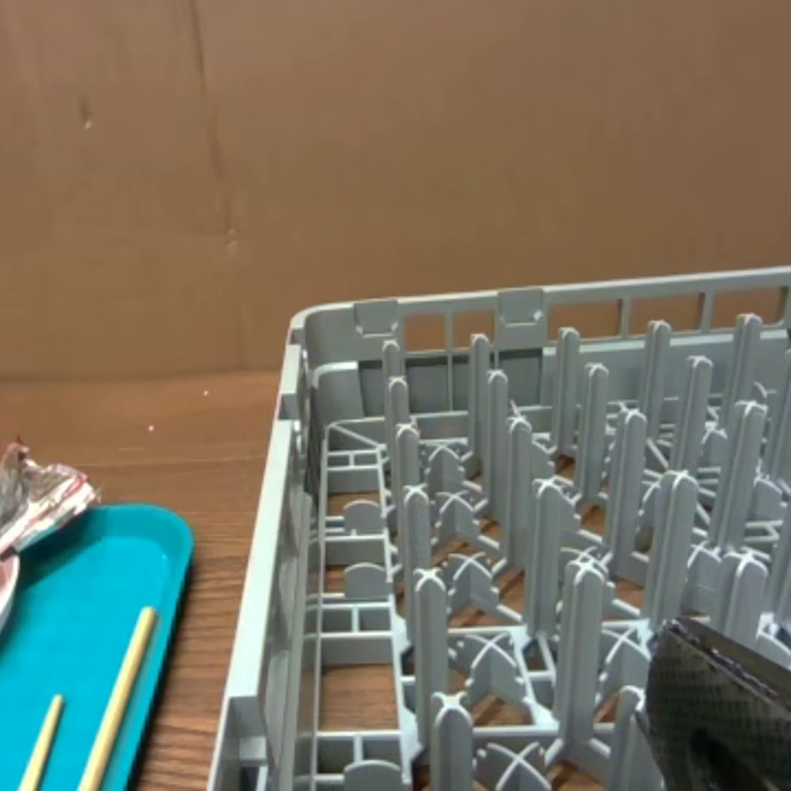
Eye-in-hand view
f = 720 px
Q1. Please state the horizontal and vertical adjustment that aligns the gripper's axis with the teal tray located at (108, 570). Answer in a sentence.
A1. It's 0.113 m to the left and 0.188 m down in the gripper's frame.

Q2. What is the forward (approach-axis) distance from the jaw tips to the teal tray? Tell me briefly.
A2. Roughly 0.252 m ahead of the tips.

